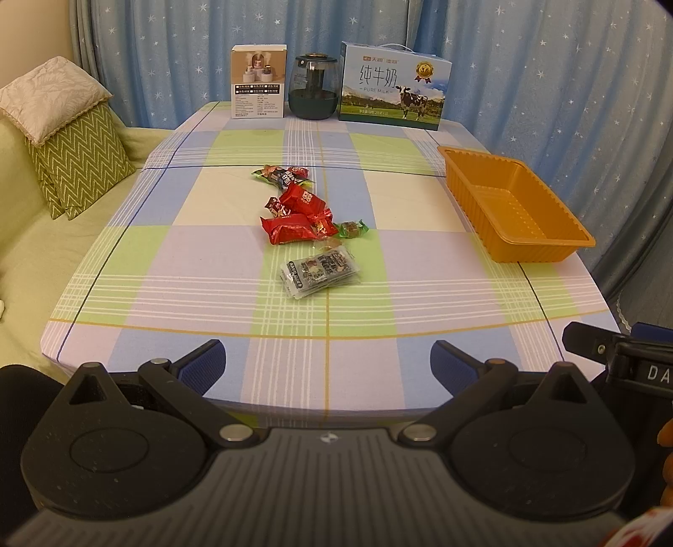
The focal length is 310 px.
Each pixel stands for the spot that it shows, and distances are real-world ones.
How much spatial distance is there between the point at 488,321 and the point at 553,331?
0.105m

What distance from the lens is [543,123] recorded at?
79.2 centimetres

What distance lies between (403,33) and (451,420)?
0.976 meters

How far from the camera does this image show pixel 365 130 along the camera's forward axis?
2.319 ft

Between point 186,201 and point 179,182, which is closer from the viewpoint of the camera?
point 186,201

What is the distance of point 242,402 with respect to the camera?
0.835ft

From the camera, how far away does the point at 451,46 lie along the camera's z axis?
28.24 inches

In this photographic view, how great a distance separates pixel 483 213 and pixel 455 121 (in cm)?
62.6

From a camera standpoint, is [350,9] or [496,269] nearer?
[496,269]

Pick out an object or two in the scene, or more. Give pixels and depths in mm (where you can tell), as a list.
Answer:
- small green candy [351,228]: 414 mm
- snacks [303,211]: 429 mm
- clear silver-printed packet [320,272]
- mixed wrapper [282,175]: 471 mm

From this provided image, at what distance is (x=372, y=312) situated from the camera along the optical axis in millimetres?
337

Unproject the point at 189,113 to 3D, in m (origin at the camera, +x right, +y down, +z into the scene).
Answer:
(-0.592, -0.653, 1.134)

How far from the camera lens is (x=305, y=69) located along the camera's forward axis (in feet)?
2.131

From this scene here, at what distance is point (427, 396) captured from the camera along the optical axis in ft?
0.888

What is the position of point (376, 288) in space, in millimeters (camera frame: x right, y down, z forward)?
(54, 25, 361)

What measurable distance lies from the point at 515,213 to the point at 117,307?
0.648 metres

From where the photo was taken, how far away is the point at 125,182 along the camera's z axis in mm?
1056
